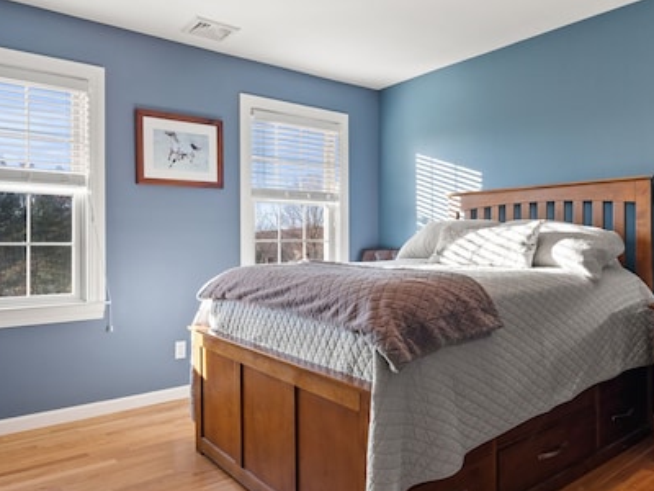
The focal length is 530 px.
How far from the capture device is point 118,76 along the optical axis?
337 centimetres

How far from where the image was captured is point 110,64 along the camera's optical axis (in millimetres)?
3344

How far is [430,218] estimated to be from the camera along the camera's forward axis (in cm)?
416

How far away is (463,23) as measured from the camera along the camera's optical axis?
3.19 metres

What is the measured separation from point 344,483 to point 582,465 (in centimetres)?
123

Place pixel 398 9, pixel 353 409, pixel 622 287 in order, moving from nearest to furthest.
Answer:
pixel 353 409 < pixel 622 287 < pixel 398 9

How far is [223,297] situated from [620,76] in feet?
8.27

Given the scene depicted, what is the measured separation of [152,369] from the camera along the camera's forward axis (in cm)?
351

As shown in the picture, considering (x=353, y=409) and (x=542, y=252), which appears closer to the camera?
(x=353, y=409)

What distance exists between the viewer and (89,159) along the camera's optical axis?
10.7ft

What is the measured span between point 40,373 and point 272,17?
246 centimetres

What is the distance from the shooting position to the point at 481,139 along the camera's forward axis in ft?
12.3

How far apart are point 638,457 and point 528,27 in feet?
8.23

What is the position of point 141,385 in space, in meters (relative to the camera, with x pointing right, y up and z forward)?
(-1.17, -0.89, 3.46)

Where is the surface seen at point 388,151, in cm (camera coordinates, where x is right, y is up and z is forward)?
(54, 82, 457)

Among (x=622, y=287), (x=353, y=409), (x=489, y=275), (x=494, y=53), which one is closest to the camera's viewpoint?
(x=353, y=409)

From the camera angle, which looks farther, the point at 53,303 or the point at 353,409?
the point at 53,303

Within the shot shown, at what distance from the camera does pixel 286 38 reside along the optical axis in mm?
3491

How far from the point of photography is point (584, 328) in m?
2.17

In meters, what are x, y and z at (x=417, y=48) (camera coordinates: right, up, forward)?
(0.63, 1.36, 3.62)

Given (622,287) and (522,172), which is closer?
(622,287)

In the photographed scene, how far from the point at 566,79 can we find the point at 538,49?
0.30m

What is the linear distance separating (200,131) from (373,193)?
1.63 m
